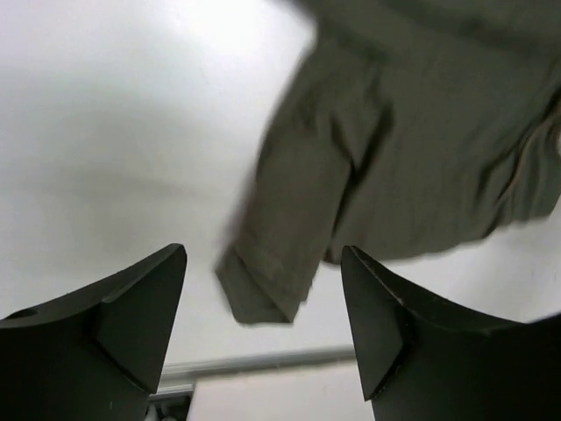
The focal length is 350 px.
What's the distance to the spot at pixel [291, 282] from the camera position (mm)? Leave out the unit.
315
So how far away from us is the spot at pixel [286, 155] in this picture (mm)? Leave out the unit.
292
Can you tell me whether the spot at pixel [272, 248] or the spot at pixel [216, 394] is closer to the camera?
spot at pixel [272, 248]
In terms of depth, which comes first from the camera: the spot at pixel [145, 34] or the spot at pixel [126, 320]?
spot at pixel [126, 320]
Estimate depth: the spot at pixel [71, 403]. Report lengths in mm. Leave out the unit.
72
